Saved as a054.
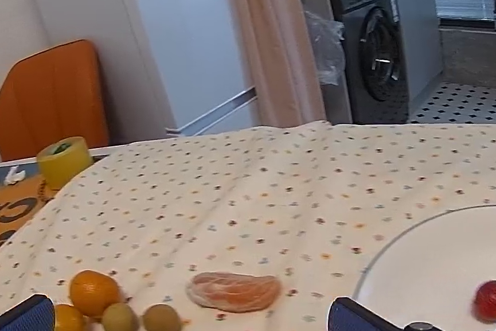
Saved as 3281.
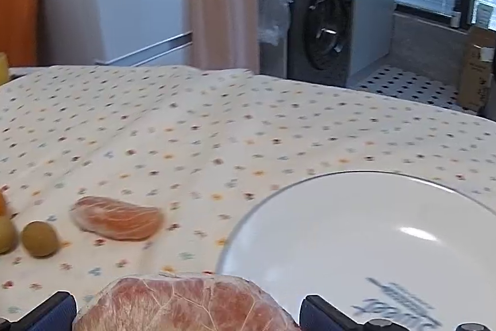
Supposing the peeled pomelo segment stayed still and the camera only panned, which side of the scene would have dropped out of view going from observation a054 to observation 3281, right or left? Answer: left
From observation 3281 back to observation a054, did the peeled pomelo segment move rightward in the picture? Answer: yes
